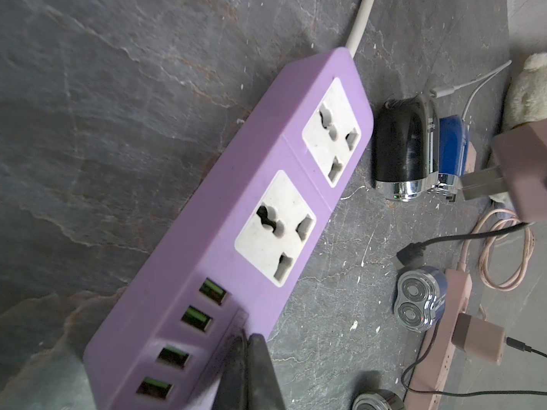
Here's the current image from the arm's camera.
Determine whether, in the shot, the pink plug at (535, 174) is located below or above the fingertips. Above.
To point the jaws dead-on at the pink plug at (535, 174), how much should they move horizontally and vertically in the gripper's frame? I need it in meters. Right by 0.113 m; up by 0.053 m.
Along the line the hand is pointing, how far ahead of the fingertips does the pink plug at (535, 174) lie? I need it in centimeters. 3.3 cm.
